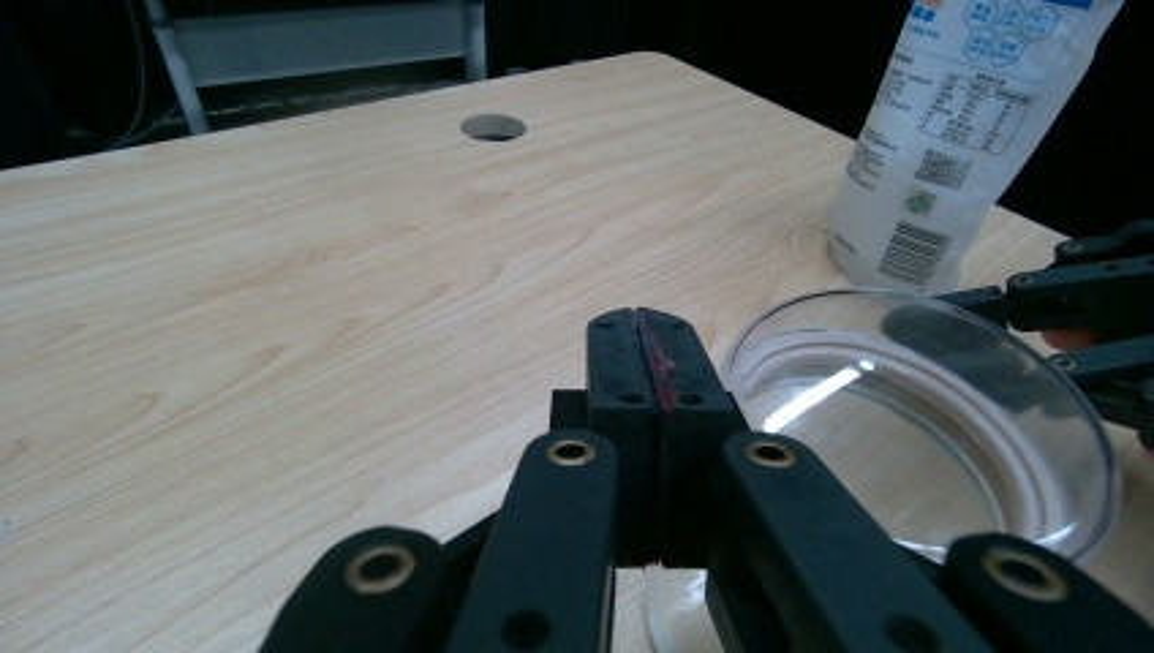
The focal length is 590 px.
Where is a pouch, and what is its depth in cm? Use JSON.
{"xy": [964, 123], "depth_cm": 26.5}
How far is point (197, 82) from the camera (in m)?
1.343
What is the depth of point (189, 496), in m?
0.209
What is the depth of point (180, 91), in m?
1.324
